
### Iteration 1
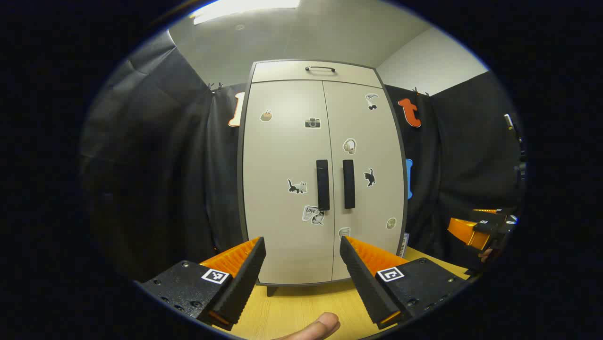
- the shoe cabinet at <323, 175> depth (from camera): 364mm
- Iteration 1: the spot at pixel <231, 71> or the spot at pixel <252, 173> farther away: The spot at pixel <231, 71>
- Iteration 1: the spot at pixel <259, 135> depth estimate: 398mm

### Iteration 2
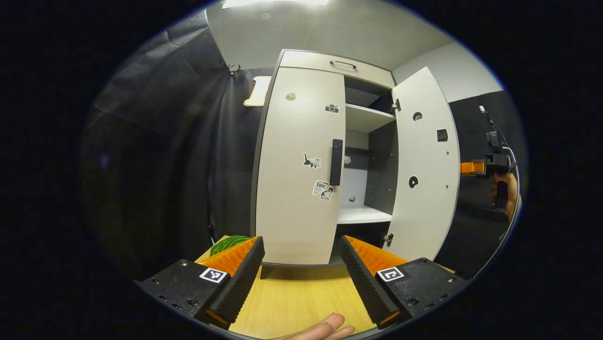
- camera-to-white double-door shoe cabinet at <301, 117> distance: 430mm
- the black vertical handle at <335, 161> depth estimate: 401mm

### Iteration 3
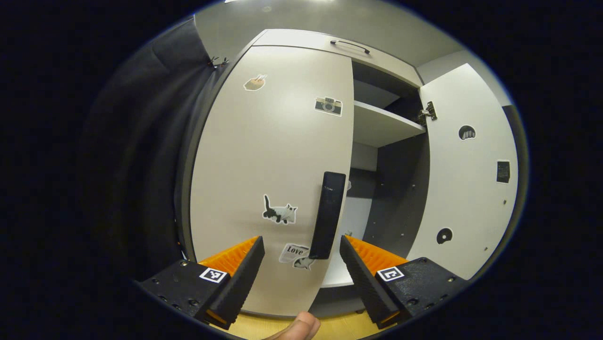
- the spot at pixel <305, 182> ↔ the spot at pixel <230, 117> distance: 165mm
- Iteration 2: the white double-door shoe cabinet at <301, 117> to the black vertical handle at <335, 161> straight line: 180mm
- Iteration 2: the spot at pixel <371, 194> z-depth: 691mm
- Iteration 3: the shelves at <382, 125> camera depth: 337mm
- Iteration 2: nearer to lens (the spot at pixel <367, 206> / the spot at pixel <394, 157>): The spot at pixel <394, 157>
